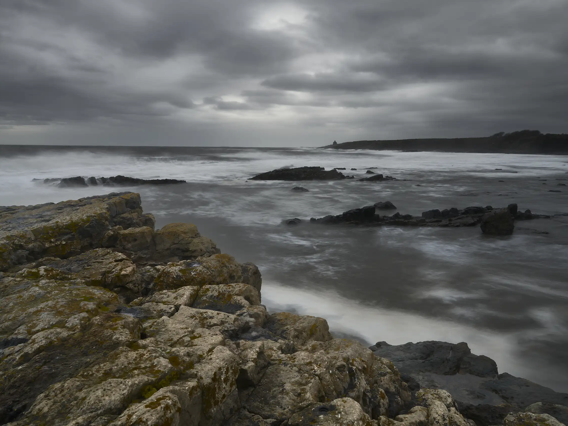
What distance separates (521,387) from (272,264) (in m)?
7.71

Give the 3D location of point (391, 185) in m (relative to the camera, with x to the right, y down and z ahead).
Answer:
(10.01, -2.57, 32.83)

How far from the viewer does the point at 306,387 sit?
2.92 meters

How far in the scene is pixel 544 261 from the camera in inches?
476

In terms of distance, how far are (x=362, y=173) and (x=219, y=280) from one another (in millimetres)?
42148

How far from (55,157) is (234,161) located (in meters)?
32.6

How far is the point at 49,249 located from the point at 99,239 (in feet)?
2.84

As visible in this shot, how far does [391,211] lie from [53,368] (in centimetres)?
1989

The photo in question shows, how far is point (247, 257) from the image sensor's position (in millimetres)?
12583

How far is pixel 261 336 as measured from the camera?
3.81 meters

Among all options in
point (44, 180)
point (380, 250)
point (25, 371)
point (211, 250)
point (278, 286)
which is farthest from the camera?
point (44, 180)

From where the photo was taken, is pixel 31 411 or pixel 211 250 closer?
pixel 31 411

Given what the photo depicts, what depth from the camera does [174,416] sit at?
88.8 inches

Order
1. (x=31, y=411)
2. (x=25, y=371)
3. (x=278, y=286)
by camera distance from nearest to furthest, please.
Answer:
1. (x=31, y=411)
2. (x=25, y=371)
3. (x=278, y=286)

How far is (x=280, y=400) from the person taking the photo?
9.35 feet

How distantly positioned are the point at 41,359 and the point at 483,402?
4.94 meters

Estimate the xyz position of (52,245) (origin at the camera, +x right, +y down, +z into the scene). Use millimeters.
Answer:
(-3907, 556, 5828)

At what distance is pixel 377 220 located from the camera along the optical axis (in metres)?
17.4

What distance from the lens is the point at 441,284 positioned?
10.2m

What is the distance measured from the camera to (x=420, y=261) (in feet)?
40.0

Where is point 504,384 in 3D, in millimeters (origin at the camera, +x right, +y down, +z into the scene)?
(3059, 2385, 4937)

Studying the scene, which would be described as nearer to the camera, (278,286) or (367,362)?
(367,362)

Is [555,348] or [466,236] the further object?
[466,236]
